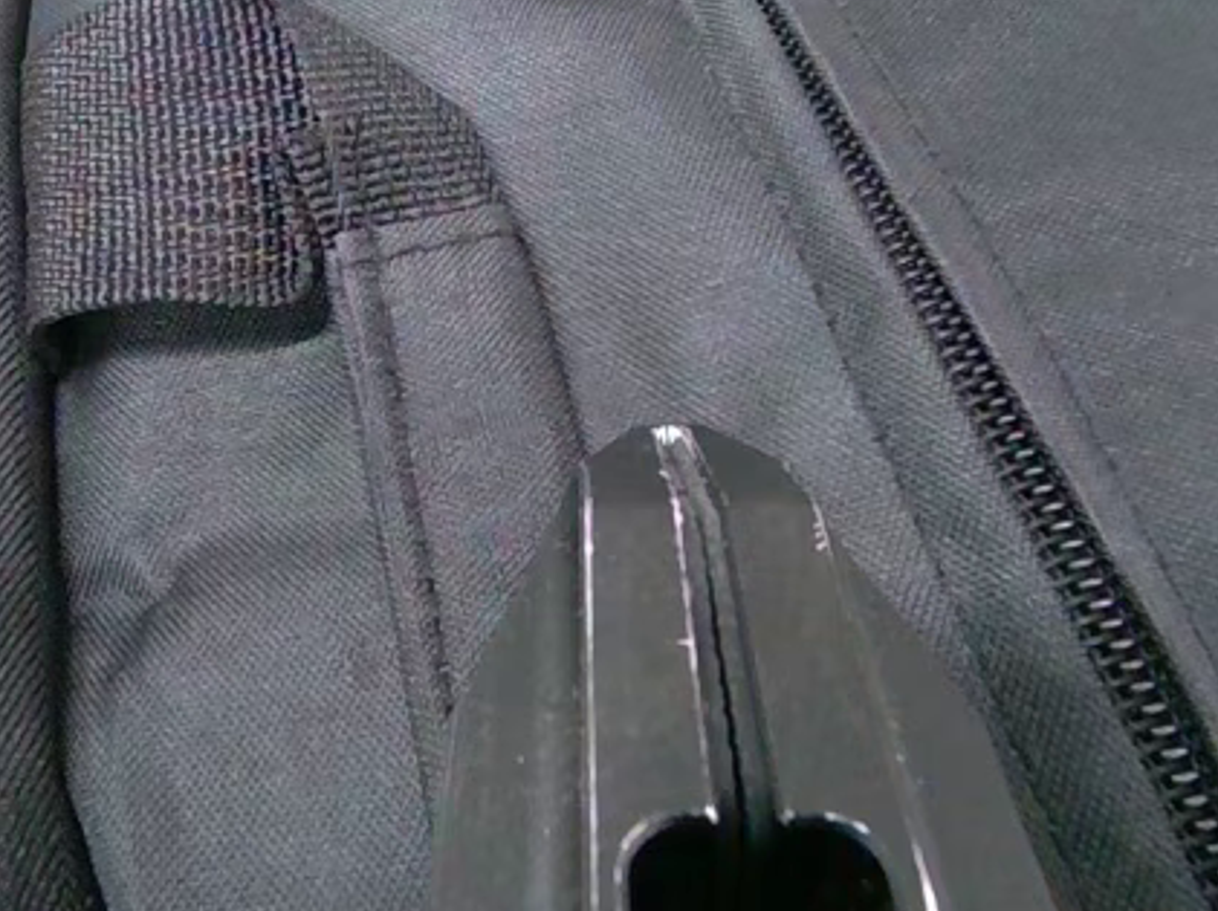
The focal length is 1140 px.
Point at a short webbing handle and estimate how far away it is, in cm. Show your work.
Position in the image: (177, 157)
Edge pixels: (24, 158), (466, 125)
Size in pixels = √((466 − 24)² + (158 − 125)²) = 443 px
True size ≈ 4.8 cm
Distance from the camera = focal length × true size ÷ size in pixels = 1140 × 4.8 ÷ 443 = 12.4 cm
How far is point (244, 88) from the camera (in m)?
0.12
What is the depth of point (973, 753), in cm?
6.3
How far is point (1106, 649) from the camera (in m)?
0.09
